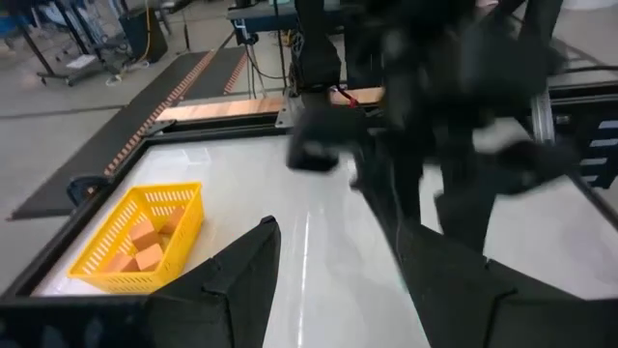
**Question:** what's the real distance the spot at pixel (186,121) to the spot at pixel (197,95)
**Answer:** Approx. 2.511 m.

**Question:** What is the direct line distance between the spot at pixel (86,223) and the spot at pixel (519,289)?
**Answer:** Approx. 0.596 m.

**Question:** Say which is more distant from the camera: the spot at pixel (128,63) or the spot at pixel (253,196).
**Answer:** The spot at pixel (128,63).

**Question:** Measure the spot at pixel (253,196) to the spot at pixel (128,63), straight line.
**Answer:** Approx. 4.404 m.

